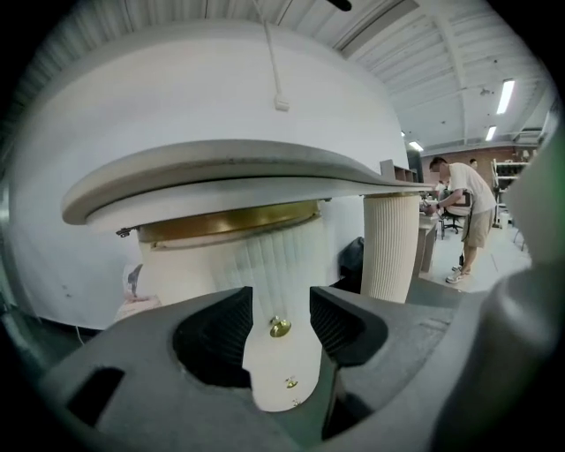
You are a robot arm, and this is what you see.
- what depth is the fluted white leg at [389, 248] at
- 54 centimetres
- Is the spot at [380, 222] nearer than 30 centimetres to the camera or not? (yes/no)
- No
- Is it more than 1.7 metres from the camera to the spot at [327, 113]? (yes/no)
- No
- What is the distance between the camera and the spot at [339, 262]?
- 95 centimetres
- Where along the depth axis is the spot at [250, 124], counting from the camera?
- 61 centimetres
